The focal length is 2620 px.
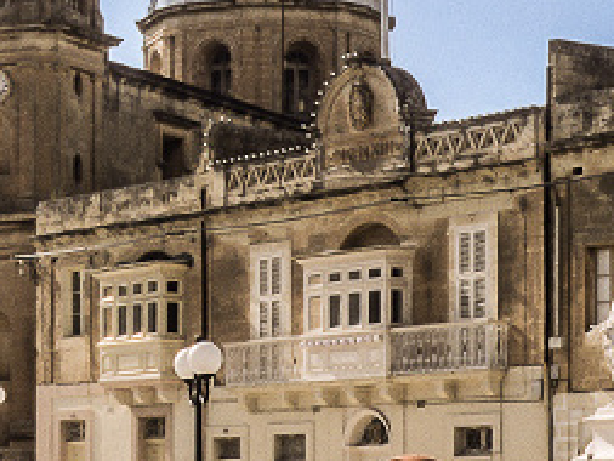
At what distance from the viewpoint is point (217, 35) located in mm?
76107

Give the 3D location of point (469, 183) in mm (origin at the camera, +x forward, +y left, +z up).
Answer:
(43587, -2685, 786)

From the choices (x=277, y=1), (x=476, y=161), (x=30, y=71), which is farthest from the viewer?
(x=277, y=1)

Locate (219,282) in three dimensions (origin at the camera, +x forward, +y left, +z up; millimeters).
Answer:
(49493, 1649, -987)

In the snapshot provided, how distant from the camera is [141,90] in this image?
66.0 m

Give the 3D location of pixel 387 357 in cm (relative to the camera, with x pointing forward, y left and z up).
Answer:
(4447, -135, -215)

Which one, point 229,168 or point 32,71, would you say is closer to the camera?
point 229,168

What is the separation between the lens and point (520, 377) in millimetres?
42481

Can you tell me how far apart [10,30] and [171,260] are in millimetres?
12065

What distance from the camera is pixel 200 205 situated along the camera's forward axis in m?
50.3

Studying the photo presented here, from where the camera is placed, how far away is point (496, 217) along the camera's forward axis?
4307 cm

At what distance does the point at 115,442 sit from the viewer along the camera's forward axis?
52362 millimetres

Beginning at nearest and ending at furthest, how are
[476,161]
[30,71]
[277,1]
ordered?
[476,161] < [30,71] < [277,1]

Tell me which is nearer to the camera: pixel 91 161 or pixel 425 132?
pixel 425 132

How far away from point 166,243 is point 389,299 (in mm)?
7706

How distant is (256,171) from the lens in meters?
48.6

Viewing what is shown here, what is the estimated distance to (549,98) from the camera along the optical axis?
138ft

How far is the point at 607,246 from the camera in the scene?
4099cm

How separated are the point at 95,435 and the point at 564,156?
15.1 meters

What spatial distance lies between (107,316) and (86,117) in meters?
11.0

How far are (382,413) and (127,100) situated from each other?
21.6 m

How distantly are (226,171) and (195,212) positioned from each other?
132 cm
